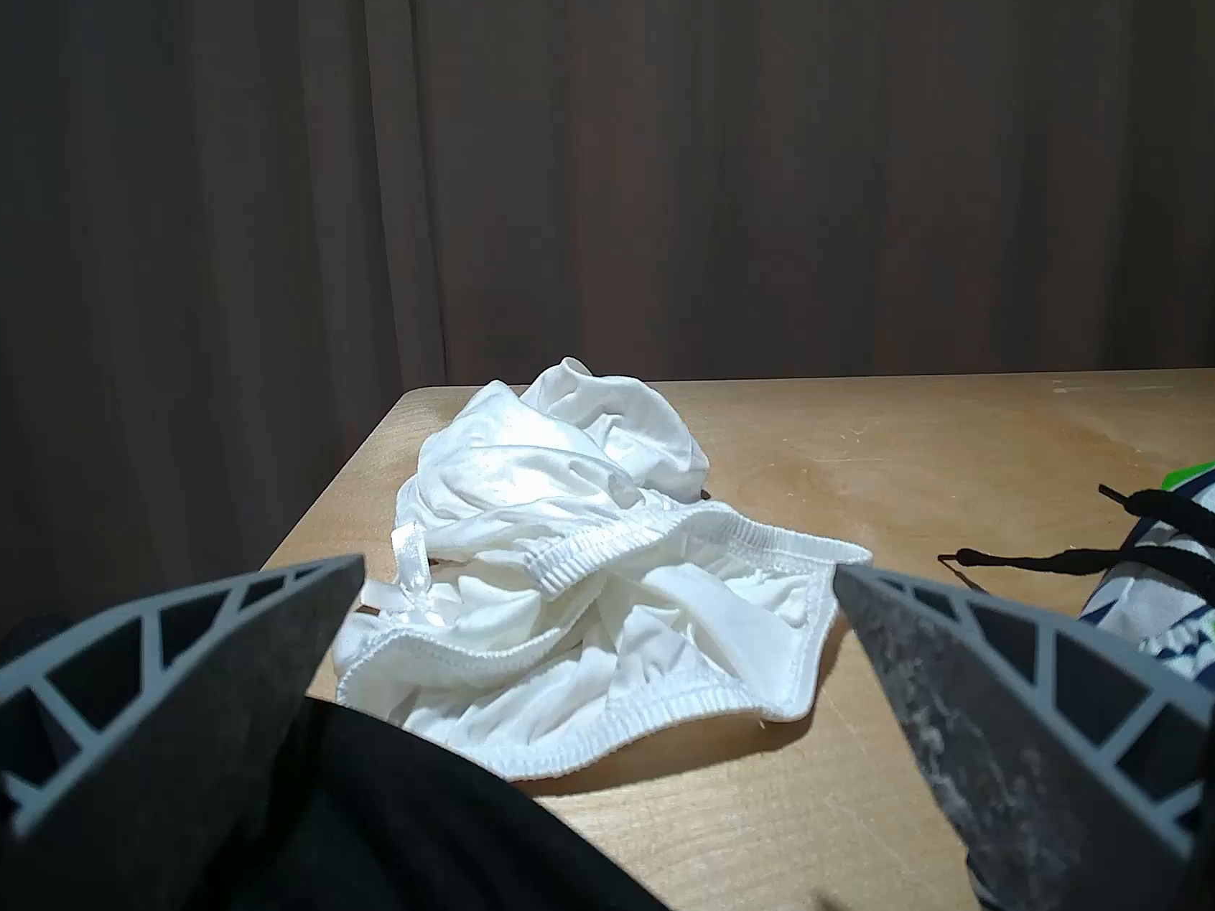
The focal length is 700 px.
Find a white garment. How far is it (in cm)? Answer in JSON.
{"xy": [594, 605], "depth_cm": 22.8}
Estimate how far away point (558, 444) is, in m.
0.29
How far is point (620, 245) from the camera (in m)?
1.03
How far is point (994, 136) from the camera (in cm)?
97.5
